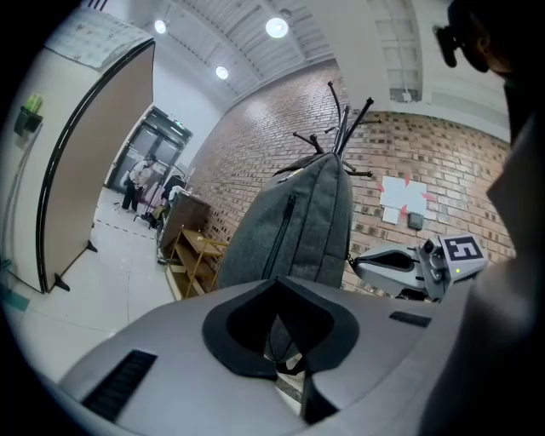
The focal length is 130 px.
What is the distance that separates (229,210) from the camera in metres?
1.456

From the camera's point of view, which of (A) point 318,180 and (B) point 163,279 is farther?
(B) point 163,279

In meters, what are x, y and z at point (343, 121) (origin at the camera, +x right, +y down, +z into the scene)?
(0.295, -0.412, 0.431)

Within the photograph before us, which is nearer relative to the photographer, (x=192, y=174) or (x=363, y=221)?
(x=363, y=221)

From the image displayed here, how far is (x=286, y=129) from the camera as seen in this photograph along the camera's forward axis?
1.405 metres

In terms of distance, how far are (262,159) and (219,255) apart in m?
1.158

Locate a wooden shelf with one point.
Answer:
(192, 248)

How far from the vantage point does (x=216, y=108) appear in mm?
3430

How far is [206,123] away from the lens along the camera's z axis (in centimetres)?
343.4

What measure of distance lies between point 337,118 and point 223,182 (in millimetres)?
1651

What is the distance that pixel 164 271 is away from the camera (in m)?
1.211

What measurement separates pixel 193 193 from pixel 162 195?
0.719 meters

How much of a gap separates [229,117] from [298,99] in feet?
9.240

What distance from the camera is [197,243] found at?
3.529ft

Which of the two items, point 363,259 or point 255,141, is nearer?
point 363,259

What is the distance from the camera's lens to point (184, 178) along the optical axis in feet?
9.812

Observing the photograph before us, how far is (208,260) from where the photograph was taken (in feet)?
4.233

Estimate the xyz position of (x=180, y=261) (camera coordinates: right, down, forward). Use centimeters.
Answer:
(-118.4, 54.6, 136.0)
